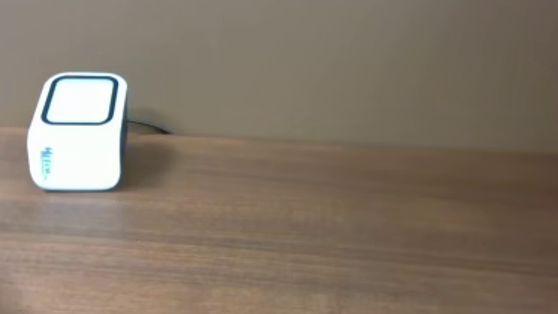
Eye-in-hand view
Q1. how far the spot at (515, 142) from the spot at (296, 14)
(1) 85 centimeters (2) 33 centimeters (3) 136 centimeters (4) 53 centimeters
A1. (2) 33 centimeters

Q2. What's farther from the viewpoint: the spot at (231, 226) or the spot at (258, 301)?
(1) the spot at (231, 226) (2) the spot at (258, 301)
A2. (1) the spot at (231, 226)

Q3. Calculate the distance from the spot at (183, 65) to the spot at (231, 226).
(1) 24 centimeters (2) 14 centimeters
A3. (1) 24 centimeters

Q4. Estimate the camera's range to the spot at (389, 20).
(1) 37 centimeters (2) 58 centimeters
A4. (2) 58 centimeters

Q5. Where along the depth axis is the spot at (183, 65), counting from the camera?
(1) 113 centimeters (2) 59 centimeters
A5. (2) 59 centimeters

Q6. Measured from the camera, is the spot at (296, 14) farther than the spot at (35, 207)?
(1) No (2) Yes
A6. (2) Yes

